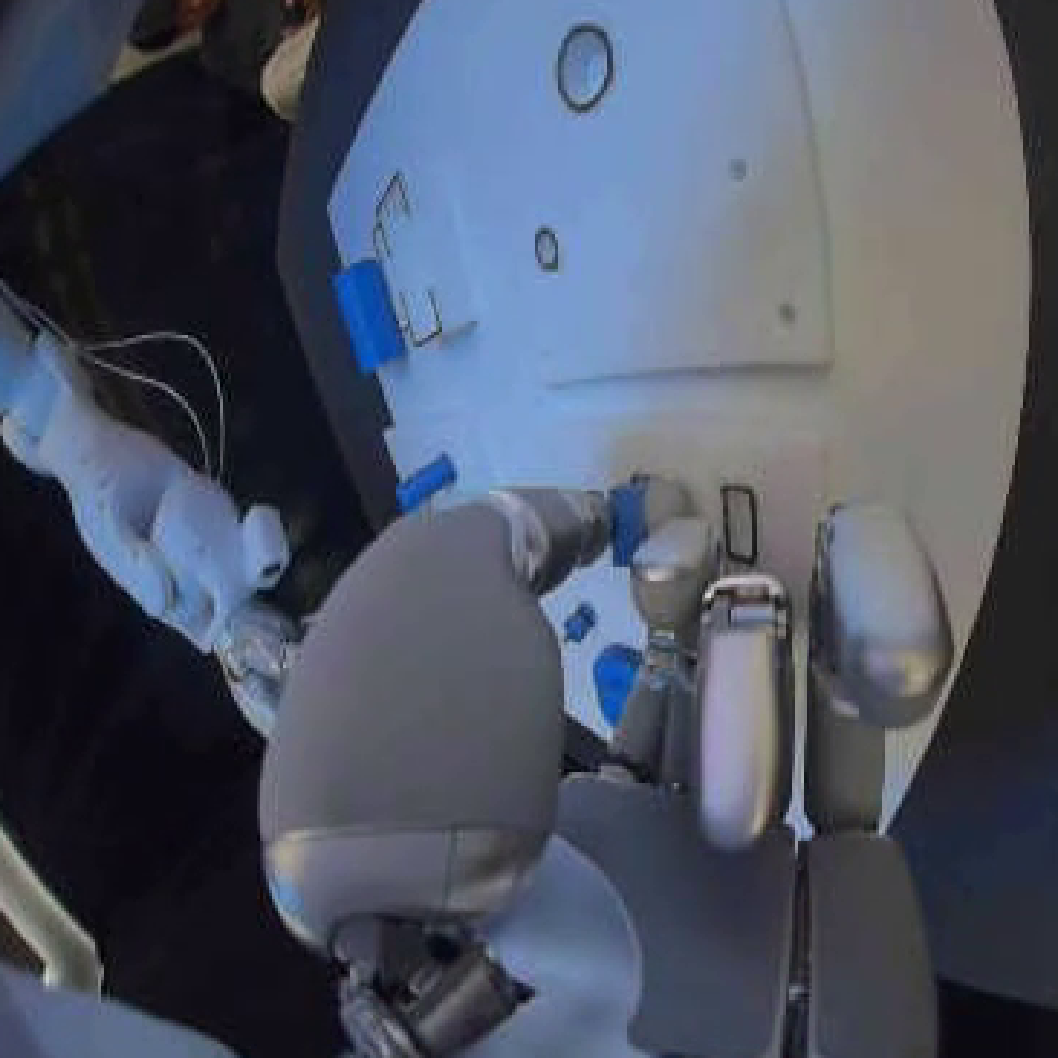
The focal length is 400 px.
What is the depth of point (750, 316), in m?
0.094
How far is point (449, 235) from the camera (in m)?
0.163
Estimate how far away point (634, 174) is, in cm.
9.5
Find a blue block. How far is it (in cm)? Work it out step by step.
Pixel: (365, 307)
Opposite edges: (353, 264), (383, 364)
Size in pixels = √((383 - 353)² + (364 - 264)²) = 104 px
True size ≈ 6.2 cm
Depth = focal length · true size / size in pixels = 400 · 6.2 / 104 = 23.8 cm
